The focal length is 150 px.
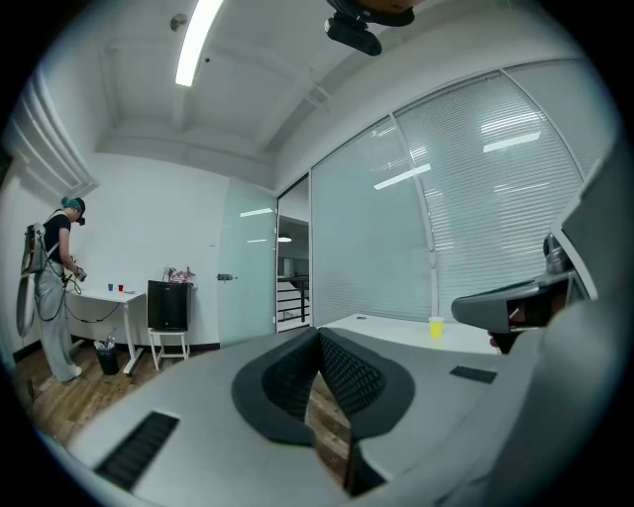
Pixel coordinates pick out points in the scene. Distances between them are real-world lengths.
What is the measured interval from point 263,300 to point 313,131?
2.552 meters

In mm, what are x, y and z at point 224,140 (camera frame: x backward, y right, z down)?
(-2002, -1602, -1948)

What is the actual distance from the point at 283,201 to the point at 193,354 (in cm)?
264.2

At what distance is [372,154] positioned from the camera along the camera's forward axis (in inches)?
43.90

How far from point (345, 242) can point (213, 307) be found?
1788mm

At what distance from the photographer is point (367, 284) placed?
108.0 cm

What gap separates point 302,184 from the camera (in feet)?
6.953

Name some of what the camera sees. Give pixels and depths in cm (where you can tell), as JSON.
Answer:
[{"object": "cup", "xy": [435, 326], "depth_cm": 50.3}, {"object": "desk", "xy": [107, 295]}]

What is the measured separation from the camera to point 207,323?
60.69 inches

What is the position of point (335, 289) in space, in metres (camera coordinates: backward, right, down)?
(-1.300, 0.168, 0.340)

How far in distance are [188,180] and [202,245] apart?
93.3 centimetres

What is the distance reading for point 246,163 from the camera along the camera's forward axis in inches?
89.33

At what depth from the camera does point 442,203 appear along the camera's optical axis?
28.59 inches

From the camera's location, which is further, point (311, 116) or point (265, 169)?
point (265, 169)

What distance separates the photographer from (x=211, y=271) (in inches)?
65.66

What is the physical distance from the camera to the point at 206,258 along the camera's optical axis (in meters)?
1.642

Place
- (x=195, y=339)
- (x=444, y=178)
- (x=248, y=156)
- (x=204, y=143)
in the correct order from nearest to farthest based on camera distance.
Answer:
(x=444, y=178) → (x=195, y=339) → (x=204, y=143) → (x=248, y=156)

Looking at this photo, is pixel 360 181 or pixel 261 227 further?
pixel 261 227
